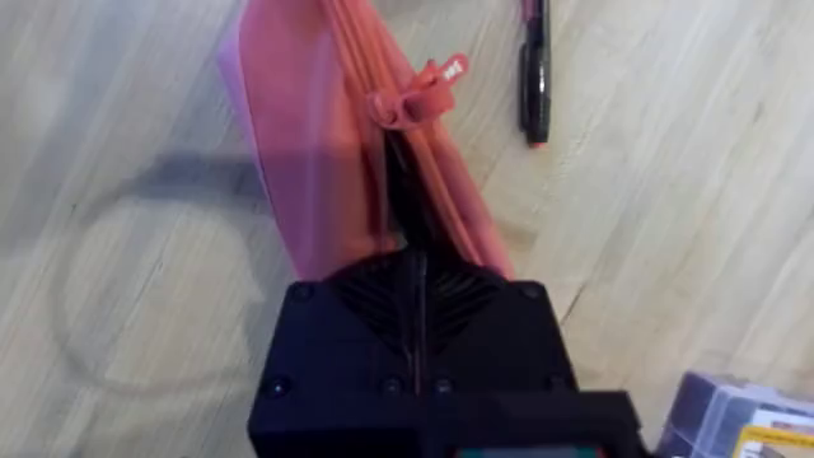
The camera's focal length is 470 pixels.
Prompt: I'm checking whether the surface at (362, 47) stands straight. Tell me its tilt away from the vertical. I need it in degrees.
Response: 66

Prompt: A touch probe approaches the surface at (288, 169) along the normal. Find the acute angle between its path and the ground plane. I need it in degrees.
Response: 34

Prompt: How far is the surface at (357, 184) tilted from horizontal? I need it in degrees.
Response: 21

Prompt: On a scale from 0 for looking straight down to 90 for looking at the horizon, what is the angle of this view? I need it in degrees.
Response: 16

